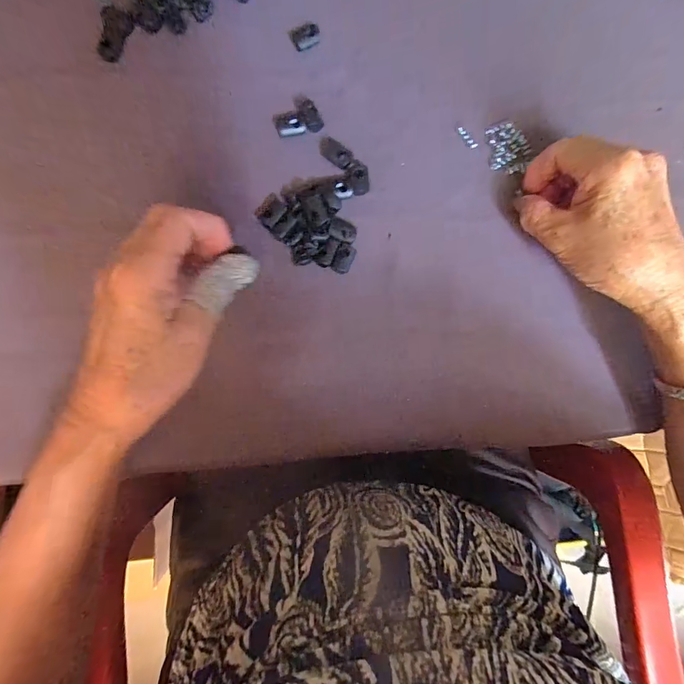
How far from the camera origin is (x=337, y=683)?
0.205 metres

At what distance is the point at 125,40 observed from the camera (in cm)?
30.7

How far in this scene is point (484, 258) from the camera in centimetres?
31.8

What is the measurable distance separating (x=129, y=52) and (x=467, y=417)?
372 mm

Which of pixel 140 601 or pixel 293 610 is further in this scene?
pixel 140 601

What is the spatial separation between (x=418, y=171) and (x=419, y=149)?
18mm

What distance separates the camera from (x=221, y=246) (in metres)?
0.247

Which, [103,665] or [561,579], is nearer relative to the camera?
[103,665]

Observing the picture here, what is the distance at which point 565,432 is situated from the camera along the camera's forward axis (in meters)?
0.322

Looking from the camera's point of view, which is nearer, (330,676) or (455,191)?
(330,676)

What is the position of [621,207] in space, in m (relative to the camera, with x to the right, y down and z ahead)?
(0.165, -0.079, 0.245)

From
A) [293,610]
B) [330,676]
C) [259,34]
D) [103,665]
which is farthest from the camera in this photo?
[259,34]

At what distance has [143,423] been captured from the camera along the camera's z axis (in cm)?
21.9

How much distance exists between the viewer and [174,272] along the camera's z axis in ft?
0.727

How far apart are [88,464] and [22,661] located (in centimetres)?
10.1

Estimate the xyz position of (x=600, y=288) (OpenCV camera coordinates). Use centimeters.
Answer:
(16.3, -3.4, 26.4)

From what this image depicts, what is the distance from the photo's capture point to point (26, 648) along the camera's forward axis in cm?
20.6

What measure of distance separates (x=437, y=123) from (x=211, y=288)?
0.717 feet

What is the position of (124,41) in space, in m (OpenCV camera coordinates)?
(-0.160, -0.222, 0.307)

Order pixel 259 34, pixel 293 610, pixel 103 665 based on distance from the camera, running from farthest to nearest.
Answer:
pixel 259 34 > pixel 103 665 > pixel 293 610

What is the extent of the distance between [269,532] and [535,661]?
0.604 feet

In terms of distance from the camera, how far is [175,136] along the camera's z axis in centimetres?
29.7

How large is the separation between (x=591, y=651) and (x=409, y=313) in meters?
0.247
